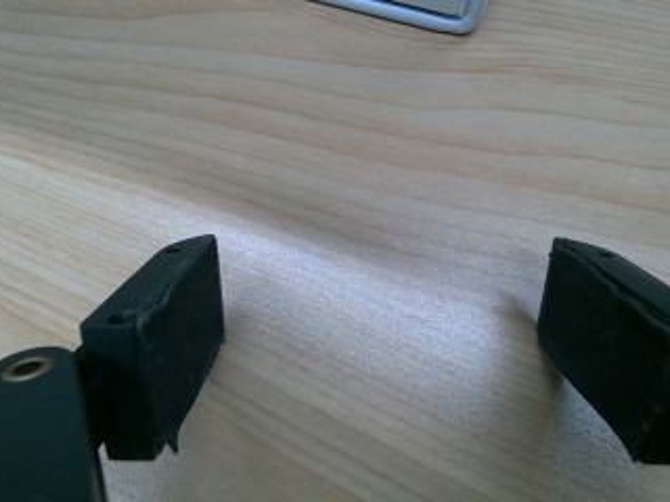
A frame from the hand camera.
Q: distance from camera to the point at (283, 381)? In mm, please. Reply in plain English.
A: The depth of the point at (283, 381) is 99 mm.
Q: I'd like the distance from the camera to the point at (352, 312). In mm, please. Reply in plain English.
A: The point at (352, 312) appears at a camera distance of 106 mm.
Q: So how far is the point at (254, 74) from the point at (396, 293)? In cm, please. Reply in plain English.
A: The Euclidean distance from the point at (254, 74) to the point at (396, 293) measures 8.5 cm.
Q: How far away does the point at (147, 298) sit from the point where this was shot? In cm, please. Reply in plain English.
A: The camera is separated from the point at (147, 298) by 6.8 cm.
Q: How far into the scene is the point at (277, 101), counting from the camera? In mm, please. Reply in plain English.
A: The distance from the camera to the point at (277, 101) is 138 mm.
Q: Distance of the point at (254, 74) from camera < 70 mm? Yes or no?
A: No
